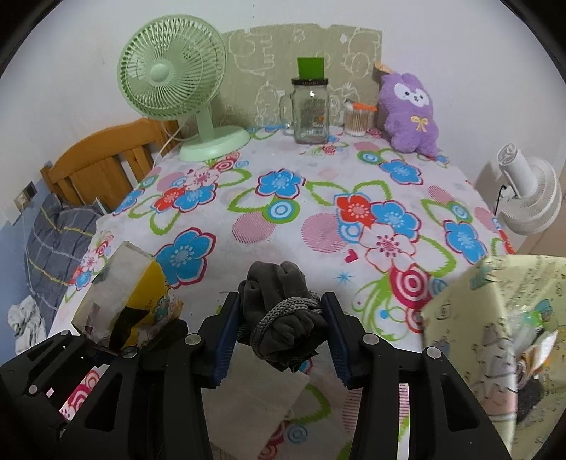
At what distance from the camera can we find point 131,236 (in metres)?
0.275

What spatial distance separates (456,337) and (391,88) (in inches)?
19.19

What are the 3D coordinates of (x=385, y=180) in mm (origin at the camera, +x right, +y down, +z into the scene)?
(166, -99, 311)

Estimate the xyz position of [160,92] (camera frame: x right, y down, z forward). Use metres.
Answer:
(-0.206, -0.255, 0.263)

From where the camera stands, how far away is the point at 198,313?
0.627 feet

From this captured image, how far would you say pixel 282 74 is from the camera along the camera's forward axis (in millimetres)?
414

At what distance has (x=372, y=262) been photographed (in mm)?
214

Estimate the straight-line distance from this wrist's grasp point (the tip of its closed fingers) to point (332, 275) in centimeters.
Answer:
9.3

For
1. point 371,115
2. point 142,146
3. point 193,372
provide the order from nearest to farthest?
point 193,372, point 371,115, point 142,146

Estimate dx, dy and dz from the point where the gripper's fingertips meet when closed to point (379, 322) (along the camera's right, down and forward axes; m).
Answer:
(0.086, 0.034, 0.041)

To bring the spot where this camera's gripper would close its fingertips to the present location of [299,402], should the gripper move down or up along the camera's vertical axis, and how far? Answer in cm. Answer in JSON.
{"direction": "down", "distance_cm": 8.5}

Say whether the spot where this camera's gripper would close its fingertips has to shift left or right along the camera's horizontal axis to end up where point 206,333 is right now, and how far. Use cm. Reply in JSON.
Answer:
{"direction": "left", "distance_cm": 3.2}

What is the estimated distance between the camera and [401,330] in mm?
161

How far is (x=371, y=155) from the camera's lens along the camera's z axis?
37.2 cm

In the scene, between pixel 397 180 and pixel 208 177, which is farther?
pixel 208 177

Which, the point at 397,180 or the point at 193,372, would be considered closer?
the point at 193,372

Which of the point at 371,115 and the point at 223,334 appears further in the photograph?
the point at 371,115

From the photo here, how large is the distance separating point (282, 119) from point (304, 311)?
54.1 centimetres

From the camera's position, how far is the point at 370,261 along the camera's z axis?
0.215 meters

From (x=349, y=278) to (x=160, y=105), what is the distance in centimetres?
40.3

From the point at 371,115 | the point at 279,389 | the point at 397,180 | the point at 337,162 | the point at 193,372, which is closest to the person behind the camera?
the point at 193,372

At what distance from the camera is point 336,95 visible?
17.28 inches

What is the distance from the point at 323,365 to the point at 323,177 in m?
0.266

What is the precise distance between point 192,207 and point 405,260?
0.959 feet

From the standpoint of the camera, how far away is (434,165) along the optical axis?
0.348 meters

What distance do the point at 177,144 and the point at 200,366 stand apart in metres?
0.610

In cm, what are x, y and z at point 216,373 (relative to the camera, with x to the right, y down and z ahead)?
(-2.3, 4.6, 6.4)
